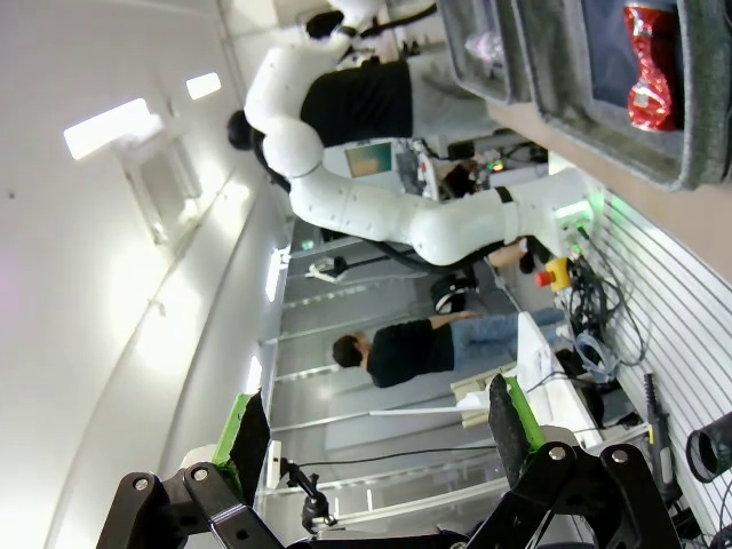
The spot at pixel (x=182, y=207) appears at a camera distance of 3.10 meters.
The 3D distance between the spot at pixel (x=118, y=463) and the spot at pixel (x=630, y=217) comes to 2.30 meters.
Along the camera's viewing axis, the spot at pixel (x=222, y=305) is 3.43 meters out.
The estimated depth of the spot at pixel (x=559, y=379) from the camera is 0.93 meters.
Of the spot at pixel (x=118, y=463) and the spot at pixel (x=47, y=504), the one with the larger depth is the spot at pixel (x=118, y=463).
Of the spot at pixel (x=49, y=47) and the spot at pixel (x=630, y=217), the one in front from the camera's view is the spot at pixel (x=630, y=217).
